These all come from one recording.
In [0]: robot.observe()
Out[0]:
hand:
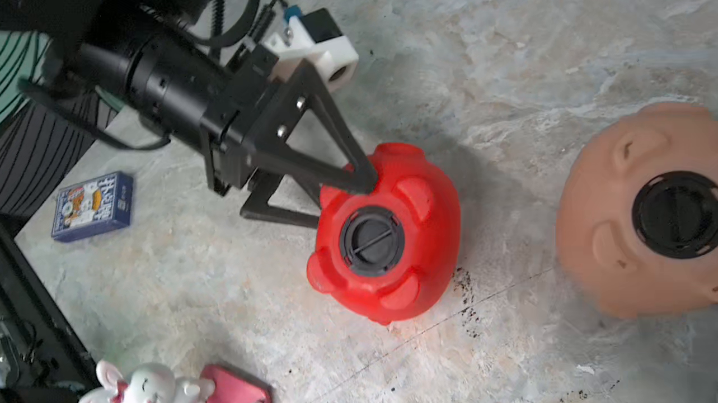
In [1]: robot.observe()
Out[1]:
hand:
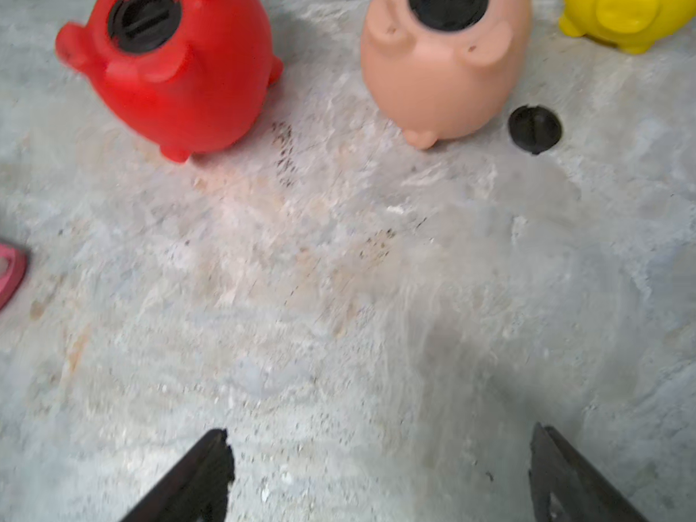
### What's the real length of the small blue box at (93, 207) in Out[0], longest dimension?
9.9 cm

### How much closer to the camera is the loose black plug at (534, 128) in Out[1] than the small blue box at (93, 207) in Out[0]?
14.8 cm

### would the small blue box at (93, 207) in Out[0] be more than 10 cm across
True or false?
false

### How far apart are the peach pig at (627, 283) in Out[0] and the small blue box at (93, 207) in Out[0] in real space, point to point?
50.7 cm

